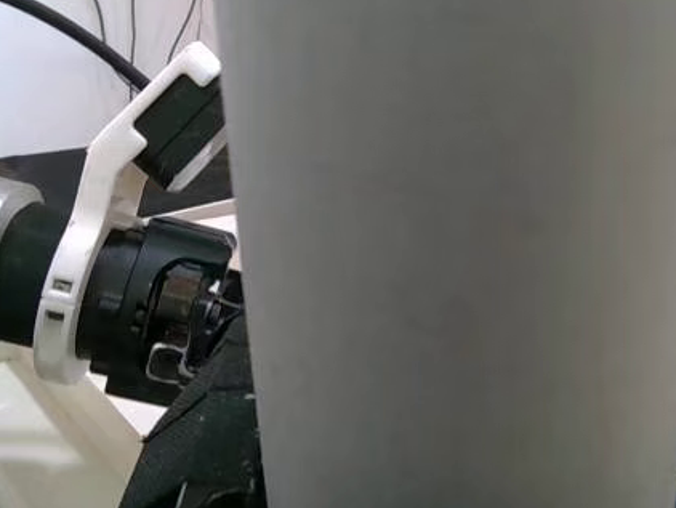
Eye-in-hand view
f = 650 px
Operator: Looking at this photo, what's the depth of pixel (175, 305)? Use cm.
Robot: 19.3 cm
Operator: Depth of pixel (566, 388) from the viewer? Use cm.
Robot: 5.3 cm
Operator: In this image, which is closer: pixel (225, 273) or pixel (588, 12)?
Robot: pixel (588, 12)
